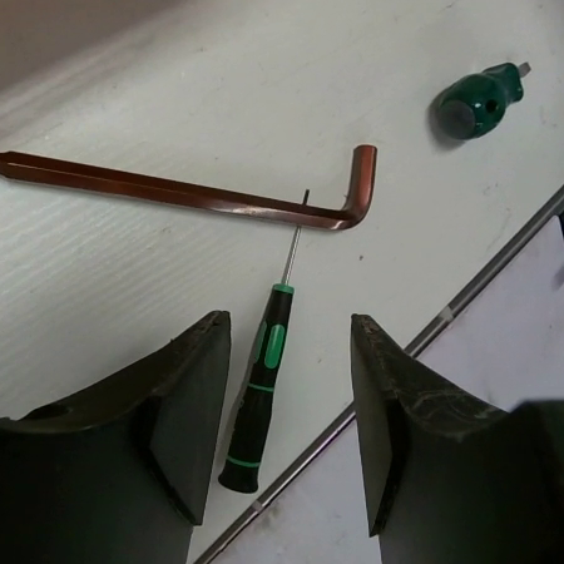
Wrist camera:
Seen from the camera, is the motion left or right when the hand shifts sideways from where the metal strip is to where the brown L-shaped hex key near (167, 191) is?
left
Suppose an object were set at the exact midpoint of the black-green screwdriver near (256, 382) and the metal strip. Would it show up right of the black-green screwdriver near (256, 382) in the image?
yes
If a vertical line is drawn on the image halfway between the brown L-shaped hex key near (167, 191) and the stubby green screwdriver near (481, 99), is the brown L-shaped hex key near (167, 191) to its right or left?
left
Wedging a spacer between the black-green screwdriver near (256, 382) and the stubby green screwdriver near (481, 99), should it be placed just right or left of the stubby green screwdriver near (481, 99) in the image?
left
